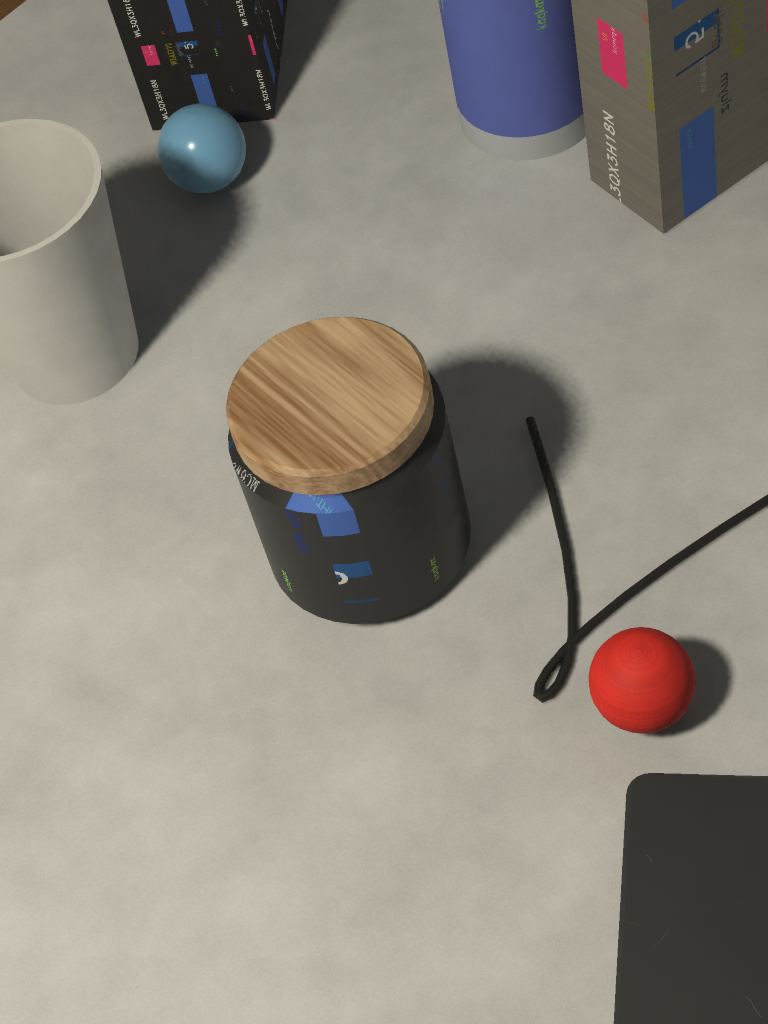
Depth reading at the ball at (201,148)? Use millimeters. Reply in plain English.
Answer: Around 925 mm.
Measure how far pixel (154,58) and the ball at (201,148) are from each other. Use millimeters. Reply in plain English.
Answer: Around 62 mm, point to point.
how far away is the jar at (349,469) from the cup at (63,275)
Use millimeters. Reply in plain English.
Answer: Just about 182 mm.
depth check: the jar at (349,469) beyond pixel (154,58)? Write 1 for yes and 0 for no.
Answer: 0
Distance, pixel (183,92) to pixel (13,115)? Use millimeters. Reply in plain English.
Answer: Close to 105 mm.
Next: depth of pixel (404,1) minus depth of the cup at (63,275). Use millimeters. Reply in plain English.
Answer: Pixel (404,1) is 202 mm farther back.
